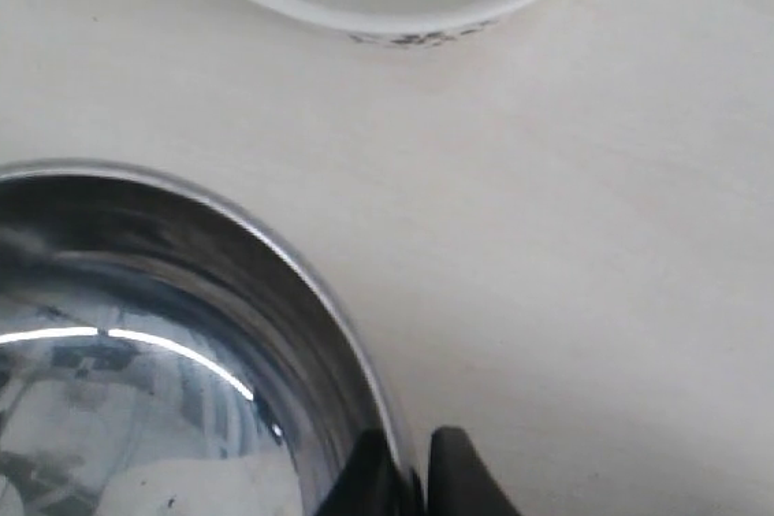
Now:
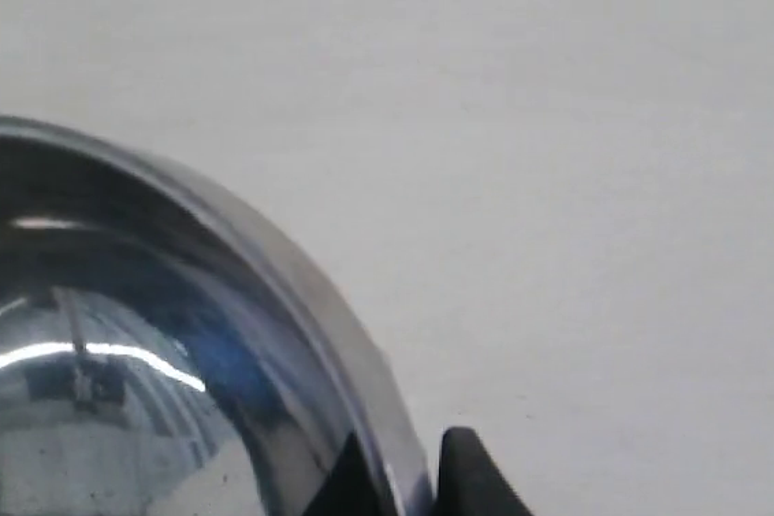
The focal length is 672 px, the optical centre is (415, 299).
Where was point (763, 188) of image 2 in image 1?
out of view
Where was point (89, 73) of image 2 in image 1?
[699, 148]
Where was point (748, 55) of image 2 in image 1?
out of view
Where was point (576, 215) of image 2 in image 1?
out of view
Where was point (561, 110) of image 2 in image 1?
out of view
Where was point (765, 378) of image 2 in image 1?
out of view
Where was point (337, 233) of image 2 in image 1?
out of view
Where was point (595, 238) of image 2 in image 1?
out of view
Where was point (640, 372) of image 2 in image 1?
out of view
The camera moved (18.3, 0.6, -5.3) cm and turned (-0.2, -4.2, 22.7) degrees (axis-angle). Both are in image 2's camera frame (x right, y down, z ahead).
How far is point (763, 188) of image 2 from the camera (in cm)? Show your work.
In image 1: out of view, so can't triangulate
Depth ≈ 20.2 cm
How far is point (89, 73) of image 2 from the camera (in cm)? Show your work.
In image 1: (699, 148)
Lens distortion: small
With the camera's turn undone = (699, 148) rotated by (0.2, 4.2, -22.7) degrees = (673, 30)
Shift in x = 673 − 89 = 584 px
Pixels from centre = 673 − 415 = 258 px
Depth = (focal length × move right − pixels from centre × move ahead) ÷ shift = (672 × 18.3 − 258 × (-5.3)) ÷ 584 = (12297.6 − (-1367.4)) ÷ 584 = 13665 ÷ 584 = 23.4 cm
